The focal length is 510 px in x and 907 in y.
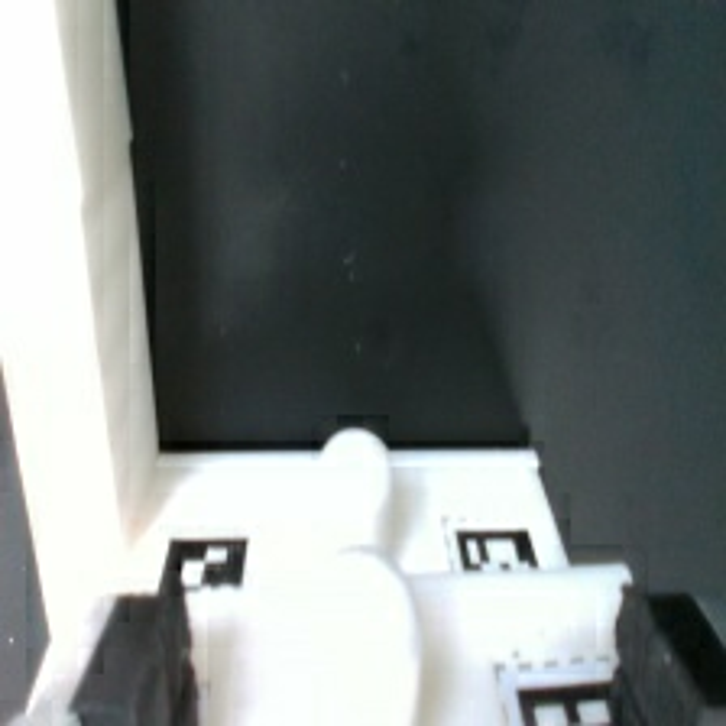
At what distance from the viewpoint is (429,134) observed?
0.438 ft

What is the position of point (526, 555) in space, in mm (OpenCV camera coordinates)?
(43, 30, 139)

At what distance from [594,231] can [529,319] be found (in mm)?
22

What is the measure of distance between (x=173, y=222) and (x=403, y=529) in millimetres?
77

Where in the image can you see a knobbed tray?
[358,536]

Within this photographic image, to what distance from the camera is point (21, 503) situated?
6.06 inches

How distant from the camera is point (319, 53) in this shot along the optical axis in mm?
126

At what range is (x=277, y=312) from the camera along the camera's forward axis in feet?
0.470

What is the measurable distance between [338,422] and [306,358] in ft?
0.051

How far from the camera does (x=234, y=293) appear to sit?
5.56 inches

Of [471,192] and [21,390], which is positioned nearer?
[21,390]

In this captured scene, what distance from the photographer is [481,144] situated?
13.5 cm

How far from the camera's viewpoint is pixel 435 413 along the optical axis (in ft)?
0.509

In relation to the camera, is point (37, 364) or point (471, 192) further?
point (471, 192)

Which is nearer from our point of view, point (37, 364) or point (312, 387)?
point (37, 364)

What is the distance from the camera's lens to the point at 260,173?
0.133 metres

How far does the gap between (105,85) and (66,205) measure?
2.0cm

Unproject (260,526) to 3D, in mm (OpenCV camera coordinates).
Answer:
(-29, 26, 139)
